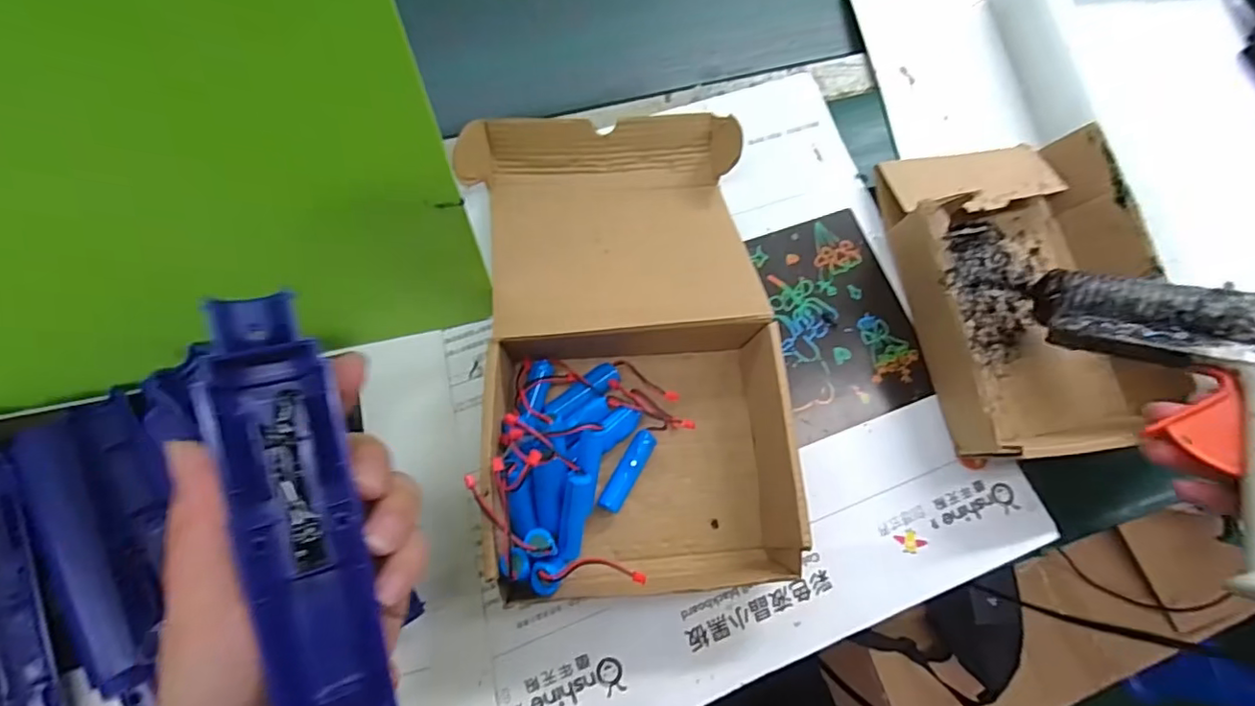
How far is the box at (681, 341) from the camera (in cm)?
35.0
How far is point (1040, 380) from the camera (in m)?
0.359
